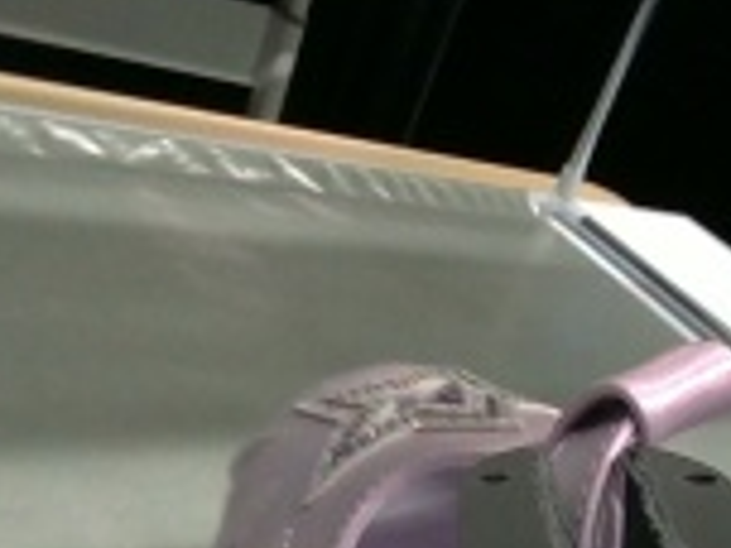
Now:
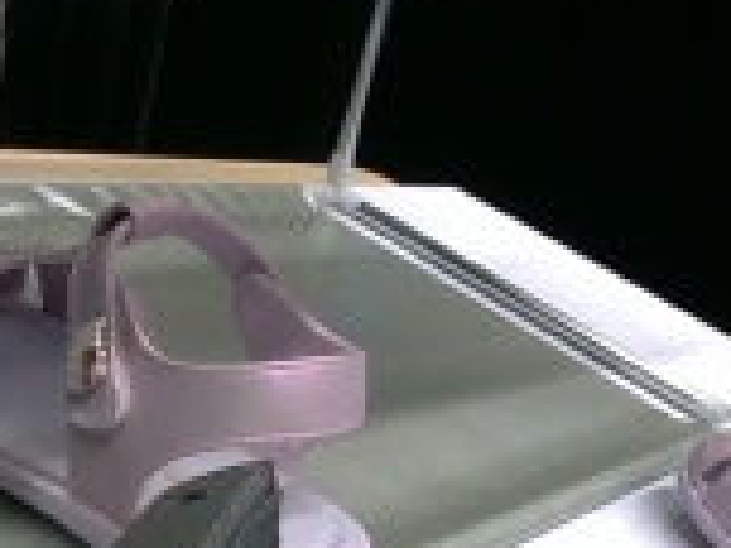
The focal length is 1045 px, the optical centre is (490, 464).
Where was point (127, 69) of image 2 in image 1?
[409, 68]
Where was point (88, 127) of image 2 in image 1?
[364, 117]
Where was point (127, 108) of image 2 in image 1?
[402, 104]
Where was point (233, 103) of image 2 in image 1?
[501, 111]
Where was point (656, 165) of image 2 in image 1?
out of view
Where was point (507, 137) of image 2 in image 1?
out of view
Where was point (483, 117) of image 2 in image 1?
out of view
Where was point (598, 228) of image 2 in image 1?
out of view
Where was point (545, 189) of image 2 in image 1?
out of view
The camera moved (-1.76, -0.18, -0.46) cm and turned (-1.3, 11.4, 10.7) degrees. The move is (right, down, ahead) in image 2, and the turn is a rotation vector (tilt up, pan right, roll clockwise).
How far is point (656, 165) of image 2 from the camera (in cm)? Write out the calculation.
In image 1: out of view, so can't triangulate
Depth ≈ 129.5 cm
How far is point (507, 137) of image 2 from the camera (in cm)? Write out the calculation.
In image 1: out of view, so can't triangulate
Depth ≈ 144.1 cm
